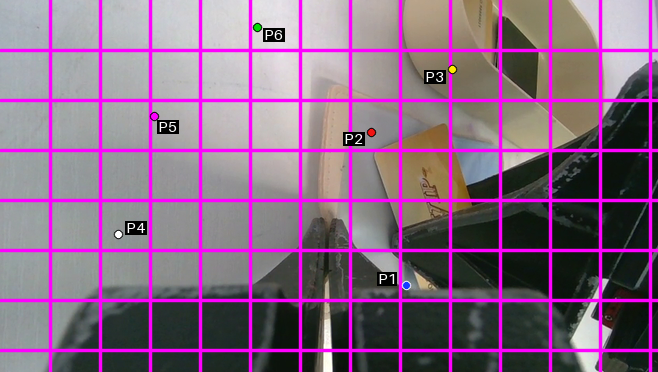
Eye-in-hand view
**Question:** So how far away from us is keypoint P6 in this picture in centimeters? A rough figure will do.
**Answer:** That's 14 cm.

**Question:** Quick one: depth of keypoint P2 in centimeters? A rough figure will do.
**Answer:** It's 17 cm away.

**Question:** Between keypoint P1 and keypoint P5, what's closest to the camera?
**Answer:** Keypoint P5, I think.

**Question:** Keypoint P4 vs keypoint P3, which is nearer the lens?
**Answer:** The closer one is keypoint P4.

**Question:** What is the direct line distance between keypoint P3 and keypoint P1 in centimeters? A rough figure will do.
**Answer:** Estimated: 12 cm.

